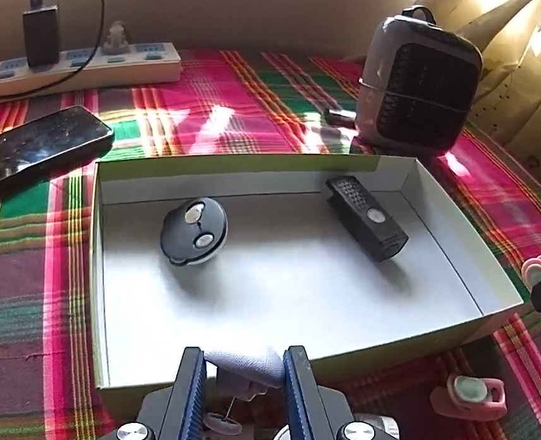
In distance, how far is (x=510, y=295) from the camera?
21.2cm

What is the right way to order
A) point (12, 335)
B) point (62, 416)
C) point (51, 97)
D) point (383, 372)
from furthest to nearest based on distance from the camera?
point (51, 97)
point (383, 372)
point (12, 335)
point (62, 416)

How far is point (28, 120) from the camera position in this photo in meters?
0.312

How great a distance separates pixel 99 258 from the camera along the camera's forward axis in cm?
19.2

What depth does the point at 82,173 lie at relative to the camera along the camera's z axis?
0.860ft

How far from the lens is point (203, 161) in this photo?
244mm

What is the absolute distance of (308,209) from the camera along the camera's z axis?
275 mm

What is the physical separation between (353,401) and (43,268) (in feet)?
0.613

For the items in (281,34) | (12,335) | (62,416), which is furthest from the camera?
(281,34)

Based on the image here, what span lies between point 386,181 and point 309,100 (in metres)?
0.174

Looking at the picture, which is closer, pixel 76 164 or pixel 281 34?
pixel 76 164

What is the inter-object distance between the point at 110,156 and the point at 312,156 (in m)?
0.154

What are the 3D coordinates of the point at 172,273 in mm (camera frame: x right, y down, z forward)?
(-55, 30, 211)

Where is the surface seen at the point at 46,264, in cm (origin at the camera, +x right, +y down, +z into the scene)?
(-13.0, 2.4, 19.9)

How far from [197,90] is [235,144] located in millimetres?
120

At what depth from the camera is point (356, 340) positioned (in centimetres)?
20.4

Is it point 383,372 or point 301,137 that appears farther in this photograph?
point 301,137

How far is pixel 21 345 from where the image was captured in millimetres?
159

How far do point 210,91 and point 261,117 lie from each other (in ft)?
0.237

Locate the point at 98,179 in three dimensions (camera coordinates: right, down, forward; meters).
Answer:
(-0.103, -0.026, 0.219)

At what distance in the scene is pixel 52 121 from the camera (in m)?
0.290

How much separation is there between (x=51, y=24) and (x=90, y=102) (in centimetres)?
10.5

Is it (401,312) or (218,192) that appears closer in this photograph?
(401,312)
